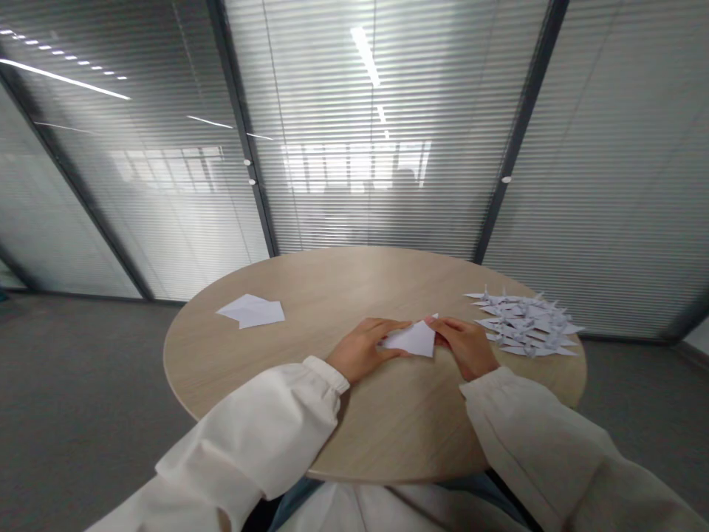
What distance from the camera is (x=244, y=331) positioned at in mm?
462

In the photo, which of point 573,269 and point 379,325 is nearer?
point 379,325

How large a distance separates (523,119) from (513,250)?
2.258 feet

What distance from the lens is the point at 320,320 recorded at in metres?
0.490

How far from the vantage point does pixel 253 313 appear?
1.686 ft

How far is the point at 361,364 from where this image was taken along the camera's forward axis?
29.6 centimetres

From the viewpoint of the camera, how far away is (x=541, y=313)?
1.606ft

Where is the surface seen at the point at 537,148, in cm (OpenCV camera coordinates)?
(70.0, -59.7, 90.8)

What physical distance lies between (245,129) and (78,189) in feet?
3.960

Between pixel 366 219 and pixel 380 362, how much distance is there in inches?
91.69

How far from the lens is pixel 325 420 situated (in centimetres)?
25.4

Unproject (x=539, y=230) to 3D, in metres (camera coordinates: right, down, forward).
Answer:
(0.869, -0.223, 1.115)

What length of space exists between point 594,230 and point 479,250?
533 mm

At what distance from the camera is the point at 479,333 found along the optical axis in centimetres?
32.3

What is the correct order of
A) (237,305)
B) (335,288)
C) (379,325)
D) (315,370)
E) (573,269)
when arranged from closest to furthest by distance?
(315,370) < (379,325) < (237,305) < (335,288) < (573,269)

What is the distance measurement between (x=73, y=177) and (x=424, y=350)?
218.6cm

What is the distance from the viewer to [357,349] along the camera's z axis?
0.982ft

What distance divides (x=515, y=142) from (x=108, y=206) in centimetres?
220.3

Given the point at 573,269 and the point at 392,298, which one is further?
the point at 573,269

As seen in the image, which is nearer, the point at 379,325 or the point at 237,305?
the point at 379,325

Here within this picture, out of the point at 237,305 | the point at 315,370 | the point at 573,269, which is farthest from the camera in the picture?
the point at 573,269

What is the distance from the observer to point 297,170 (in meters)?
7.789

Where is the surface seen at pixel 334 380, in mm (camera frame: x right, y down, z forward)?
(-24, 180, 279)
